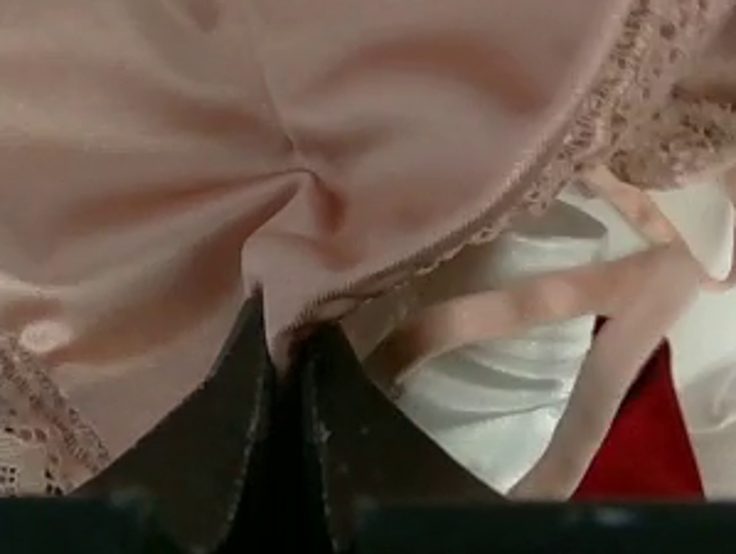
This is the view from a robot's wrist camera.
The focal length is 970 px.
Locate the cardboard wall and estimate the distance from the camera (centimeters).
I don't see a cardboard wall.

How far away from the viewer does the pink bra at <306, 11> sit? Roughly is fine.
13 cm.

